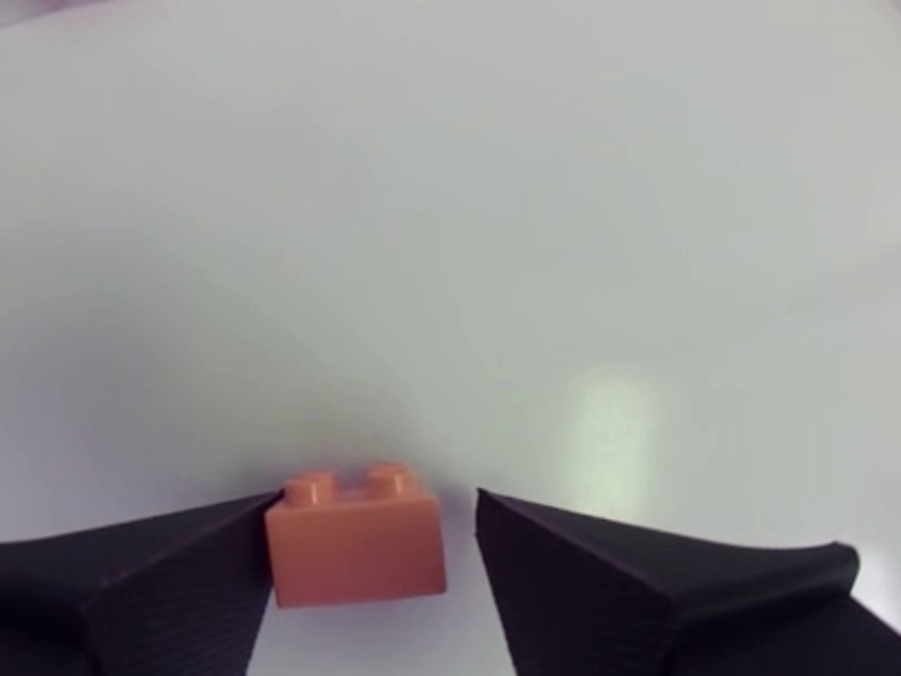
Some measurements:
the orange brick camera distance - 9.8 cm
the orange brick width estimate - 3.6 cm
